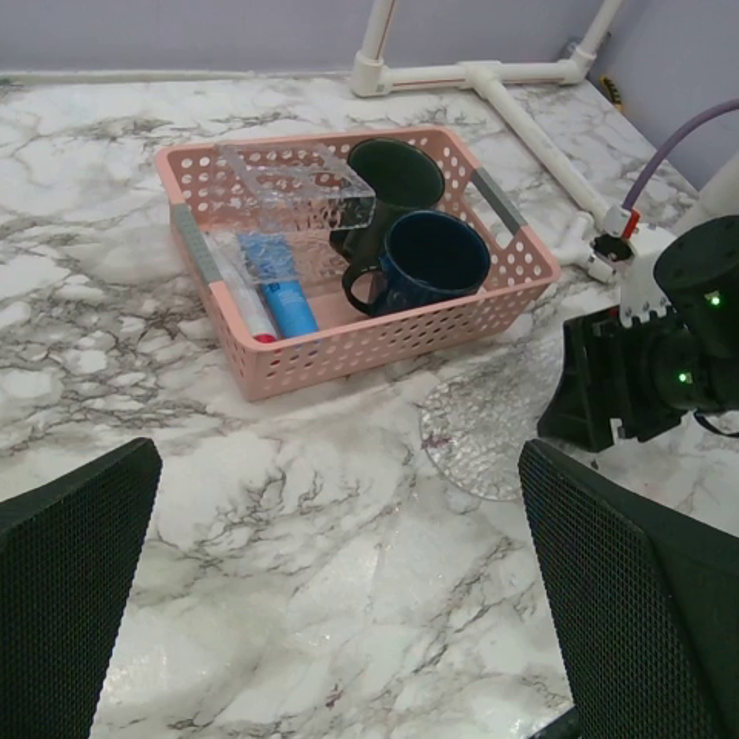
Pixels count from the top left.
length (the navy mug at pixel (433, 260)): 12.2 centimetres
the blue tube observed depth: 52.3 centimetres
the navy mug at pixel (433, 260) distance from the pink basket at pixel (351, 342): 13.6 centimetres
